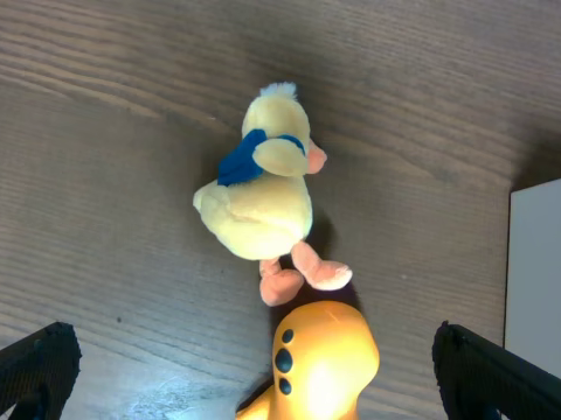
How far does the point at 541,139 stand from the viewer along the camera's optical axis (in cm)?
33.4

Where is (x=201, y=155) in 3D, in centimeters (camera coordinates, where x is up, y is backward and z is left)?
(4.2, -29.2, 6.2)

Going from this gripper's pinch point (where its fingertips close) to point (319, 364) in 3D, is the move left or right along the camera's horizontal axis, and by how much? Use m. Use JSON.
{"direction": "right", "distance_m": 0.030}

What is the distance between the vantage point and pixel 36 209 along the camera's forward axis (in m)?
0.269

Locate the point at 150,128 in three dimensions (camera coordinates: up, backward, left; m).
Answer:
(0.064, -0.290, 0.102)

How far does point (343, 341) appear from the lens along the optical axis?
227mm

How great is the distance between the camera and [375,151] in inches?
12.29

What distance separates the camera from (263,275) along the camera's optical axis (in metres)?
0.274

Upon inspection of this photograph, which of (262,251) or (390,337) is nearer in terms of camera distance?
(262,251)

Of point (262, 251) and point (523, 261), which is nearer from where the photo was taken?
point (262, 251)

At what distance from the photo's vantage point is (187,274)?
276 mm

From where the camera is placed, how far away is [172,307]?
27.1 centimetres

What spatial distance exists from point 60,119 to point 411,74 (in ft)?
0.947

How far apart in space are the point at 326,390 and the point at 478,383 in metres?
0.155

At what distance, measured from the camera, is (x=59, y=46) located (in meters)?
0.291

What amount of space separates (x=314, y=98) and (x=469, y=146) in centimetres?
13.3

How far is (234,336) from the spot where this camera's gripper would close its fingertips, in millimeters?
190

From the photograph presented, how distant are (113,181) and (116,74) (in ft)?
0.290

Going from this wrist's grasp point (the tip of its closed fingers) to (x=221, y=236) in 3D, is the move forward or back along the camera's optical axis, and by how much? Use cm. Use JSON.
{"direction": "forward", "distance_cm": 13.8}

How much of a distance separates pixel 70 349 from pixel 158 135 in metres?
0.224

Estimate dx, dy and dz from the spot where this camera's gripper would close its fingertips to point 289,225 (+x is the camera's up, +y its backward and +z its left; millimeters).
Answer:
(24, -139, -13)

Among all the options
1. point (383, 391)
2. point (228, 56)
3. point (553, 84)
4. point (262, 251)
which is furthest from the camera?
point (553, 84)

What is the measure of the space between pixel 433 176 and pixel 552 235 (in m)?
0.089

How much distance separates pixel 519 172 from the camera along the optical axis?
1.071 ft

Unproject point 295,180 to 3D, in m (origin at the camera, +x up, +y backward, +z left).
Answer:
(0.018, -0.238, -0.008)

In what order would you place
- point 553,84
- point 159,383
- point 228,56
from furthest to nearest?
point 553,84 > point 228,56 > point 159,383

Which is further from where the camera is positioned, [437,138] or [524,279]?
[437,138]
